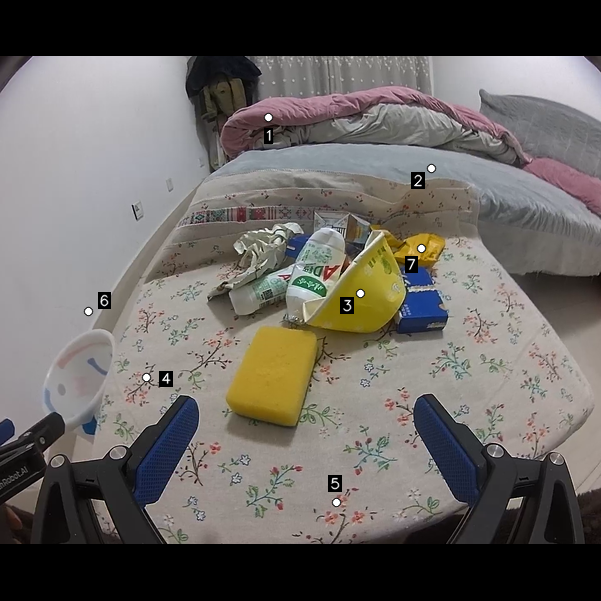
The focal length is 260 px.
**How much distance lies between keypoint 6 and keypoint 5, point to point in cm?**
~96.6 cm

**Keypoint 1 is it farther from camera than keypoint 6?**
Yes

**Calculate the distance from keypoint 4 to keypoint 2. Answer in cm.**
~69.5 cm

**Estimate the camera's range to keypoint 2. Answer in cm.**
~51.3 cm

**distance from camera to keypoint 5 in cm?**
~14.6 cm

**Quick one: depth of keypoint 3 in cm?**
~23.6 cm

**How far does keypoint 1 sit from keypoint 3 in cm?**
~98.0 cm

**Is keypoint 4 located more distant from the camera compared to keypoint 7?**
No

